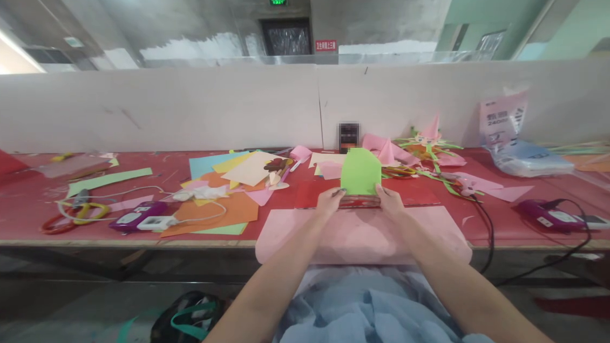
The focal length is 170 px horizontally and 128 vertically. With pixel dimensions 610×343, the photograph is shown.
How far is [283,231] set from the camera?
40.1 centimetres

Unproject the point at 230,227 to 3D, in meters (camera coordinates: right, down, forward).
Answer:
(-0.176, 0.181, 0.433)

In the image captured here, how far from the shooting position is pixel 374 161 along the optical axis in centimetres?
44.3

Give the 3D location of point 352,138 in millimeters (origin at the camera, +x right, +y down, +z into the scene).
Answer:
(204, -185, 720)

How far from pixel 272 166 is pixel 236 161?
146 millimetres

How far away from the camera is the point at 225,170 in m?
0.670

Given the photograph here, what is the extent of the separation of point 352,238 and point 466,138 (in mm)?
774

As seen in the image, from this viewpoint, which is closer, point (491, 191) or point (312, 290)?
point (312, 290)

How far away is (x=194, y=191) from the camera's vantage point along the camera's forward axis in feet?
1.878

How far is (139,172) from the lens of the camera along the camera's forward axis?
2.501ft

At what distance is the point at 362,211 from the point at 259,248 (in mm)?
266

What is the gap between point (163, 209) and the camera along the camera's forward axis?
515 millimetres

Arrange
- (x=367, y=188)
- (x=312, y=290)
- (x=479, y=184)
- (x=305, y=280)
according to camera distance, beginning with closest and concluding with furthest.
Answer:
(x=312, y=290) < (x=305, y=280) < (x=367, y=188) < (x=479, y=184)

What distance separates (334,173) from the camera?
0.597 metres

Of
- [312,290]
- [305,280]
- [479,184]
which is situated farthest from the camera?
[479,184]

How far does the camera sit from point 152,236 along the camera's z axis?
17.60 inches

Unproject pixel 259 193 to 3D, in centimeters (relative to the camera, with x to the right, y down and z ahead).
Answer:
(-13.6, 9.0, 54.5)

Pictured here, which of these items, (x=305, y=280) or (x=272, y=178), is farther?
(x=272, y=178)

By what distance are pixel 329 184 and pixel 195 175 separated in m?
0.477

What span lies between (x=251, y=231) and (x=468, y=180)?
0.646 metres

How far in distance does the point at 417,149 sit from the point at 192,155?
0.991 metres

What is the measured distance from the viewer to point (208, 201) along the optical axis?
53.1cm
